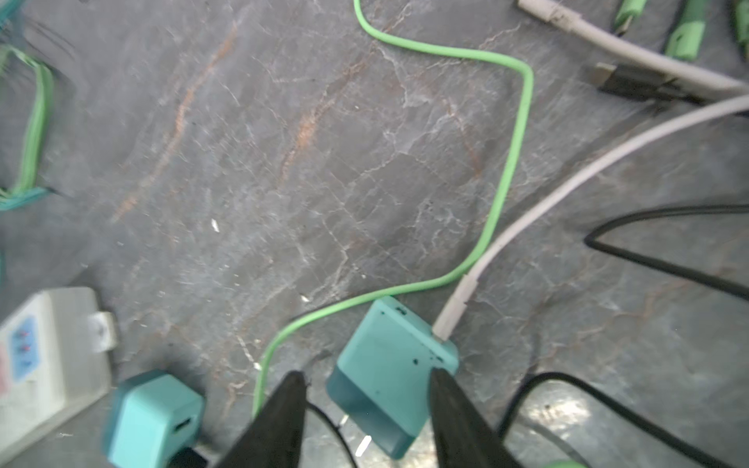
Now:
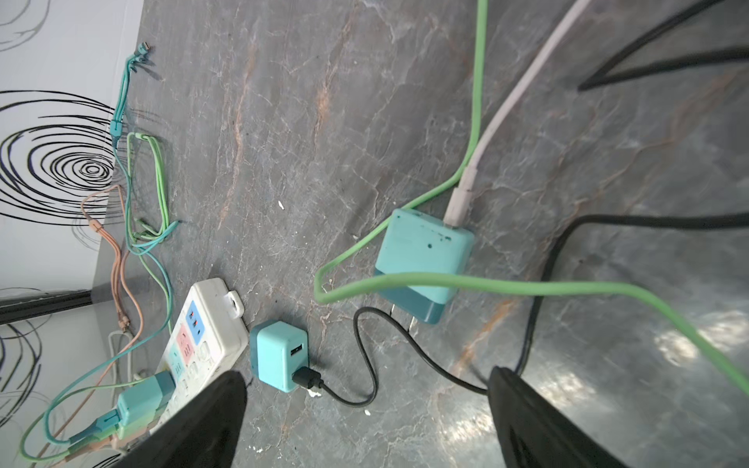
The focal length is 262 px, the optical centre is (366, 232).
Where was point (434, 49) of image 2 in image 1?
[447, 134]
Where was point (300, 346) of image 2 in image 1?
[189, 419]
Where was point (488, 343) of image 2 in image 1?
out of view
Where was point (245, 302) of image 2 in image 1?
[121, 332]
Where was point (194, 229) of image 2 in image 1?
[72, 209]
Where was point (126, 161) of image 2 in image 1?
out of view
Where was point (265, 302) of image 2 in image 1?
[152, 341]
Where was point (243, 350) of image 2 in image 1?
[94, 401]
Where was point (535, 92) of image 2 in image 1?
[536, 221]
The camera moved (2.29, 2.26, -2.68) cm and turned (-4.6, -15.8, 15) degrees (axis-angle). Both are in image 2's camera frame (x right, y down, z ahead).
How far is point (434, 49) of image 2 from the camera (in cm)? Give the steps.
Same point in image 1: (447, 134)
Lens distortion: small, but non-square pixels can throw off triangulation
Estimated depth ≈ 14.0 cm
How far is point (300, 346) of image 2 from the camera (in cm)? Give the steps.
Same point in image 1: (189, 419)
Lens distortion: small, but non-square pixels can throw off triangulation
Estimated depth ≈ 21.0 cm
